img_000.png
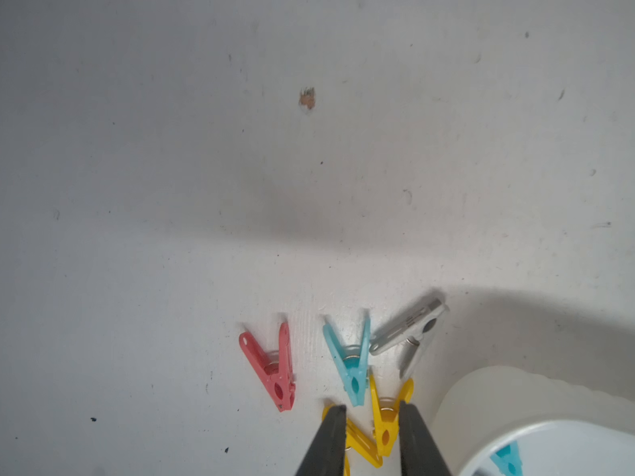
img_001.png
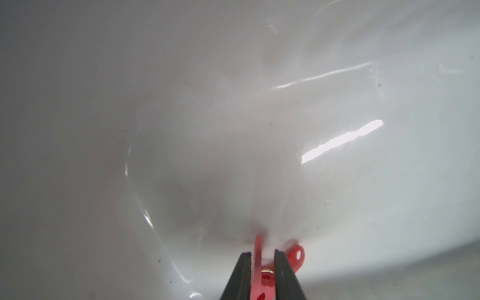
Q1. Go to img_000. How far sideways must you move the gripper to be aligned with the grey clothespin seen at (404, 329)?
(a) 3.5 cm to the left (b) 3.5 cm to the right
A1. (b) 3.5 cm to the right

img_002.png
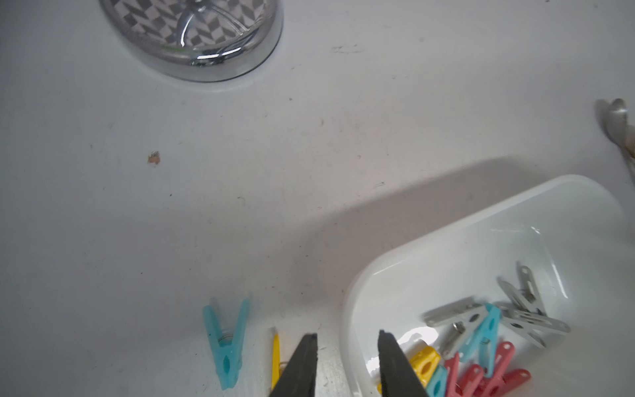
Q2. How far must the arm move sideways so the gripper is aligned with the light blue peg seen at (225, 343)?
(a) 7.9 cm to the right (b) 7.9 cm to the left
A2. (b) 7.9 cm to the left

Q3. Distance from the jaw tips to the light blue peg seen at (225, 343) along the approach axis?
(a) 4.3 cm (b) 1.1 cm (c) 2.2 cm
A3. (a) 4.3 cm

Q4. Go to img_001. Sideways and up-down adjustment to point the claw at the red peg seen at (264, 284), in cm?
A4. 0.8 cm to the right, then 1.8 cm down

